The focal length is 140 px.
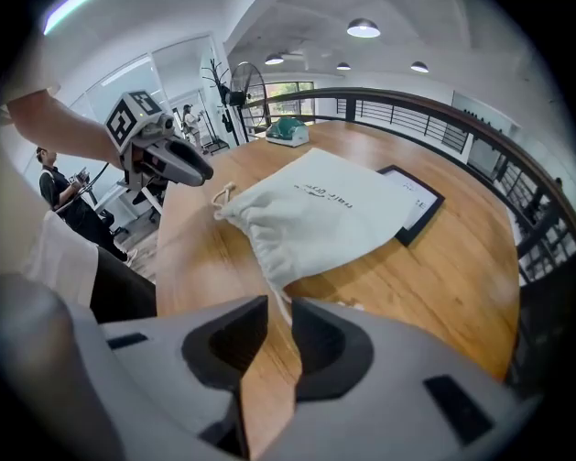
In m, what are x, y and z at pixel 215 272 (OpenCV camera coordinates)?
(-0.102, 0.060, 0.176)

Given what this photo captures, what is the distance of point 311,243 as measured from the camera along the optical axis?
0.510ft

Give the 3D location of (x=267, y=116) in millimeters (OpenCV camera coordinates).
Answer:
(-258, -1580, 1587)

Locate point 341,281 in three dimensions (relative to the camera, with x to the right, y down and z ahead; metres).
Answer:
(0.063, 0.060, 0.153)

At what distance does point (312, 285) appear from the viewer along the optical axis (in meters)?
0.155

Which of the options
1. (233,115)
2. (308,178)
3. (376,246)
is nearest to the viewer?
(376,246)

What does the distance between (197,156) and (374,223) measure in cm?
31.4

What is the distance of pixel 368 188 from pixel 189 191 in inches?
17.89

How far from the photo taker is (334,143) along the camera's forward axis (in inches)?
17.22

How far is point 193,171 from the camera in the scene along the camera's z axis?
17.7 centimetres

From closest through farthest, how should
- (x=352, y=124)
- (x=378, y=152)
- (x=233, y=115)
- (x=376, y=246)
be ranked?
(x=376, y=246)
(x=378, y=152)
(x=352, y=124)
(x=233, y=115)

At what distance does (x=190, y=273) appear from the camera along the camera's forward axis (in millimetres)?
177

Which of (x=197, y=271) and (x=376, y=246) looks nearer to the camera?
(x=376, y=246)

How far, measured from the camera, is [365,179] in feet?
0.770

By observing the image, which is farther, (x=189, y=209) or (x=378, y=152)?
(x=378, y=152)

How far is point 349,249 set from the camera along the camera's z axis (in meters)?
0.148

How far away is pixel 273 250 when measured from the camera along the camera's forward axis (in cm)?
14.9

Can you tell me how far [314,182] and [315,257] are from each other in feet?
0.551

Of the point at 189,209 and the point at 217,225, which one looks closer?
the point at 217,225

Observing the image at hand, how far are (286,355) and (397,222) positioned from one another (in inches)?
8.55

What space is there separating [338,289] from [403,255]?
10.9cm

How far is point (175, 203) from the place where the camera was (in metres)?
0.319

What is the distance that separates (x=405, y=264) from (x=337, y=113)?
8.788 m
